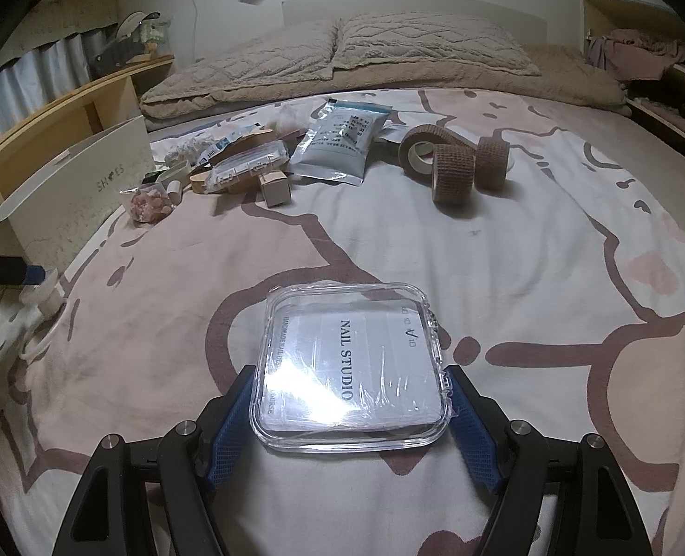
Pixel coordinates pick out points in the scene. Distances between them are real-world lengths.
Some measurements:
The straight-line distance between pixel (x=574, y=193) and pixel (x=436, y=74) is 70.9 centimetres.
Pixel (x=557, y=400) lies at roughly 8.1 centimetres from the camera.
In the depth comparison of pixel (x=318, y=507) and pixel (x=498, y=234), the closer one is pixel (x=318, y=507).
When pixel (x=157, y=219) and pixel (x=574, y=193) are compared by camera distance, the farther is pixel (x=157, y=219).
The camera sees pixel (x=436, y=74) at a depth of 65.2 centimetres.
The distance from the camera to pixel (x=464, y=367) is 10.2 centimetres.
